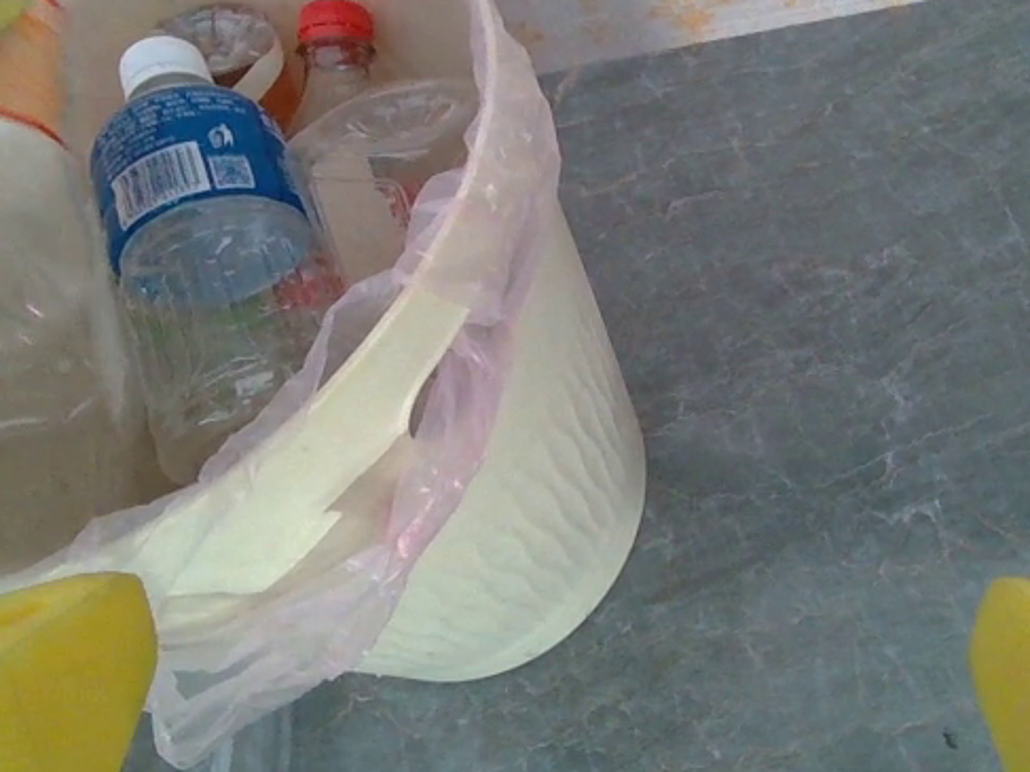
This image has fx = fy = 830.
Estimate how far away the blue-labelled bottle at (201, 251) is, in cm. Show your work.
Physical span: about 5.9 cm
Opposite edges: (118, 272), (311, 225)
Span in the image = sqrt((311 - 118)^2 + (272 - 225)^2) = 199 px
Depth = focal length * physical span / span in the image = 830 * 5.9 / 199 = 24.6 cm
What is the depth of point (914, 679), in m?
0.379
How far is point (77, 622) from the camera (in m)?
0.080
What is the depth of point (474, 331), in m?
0.219
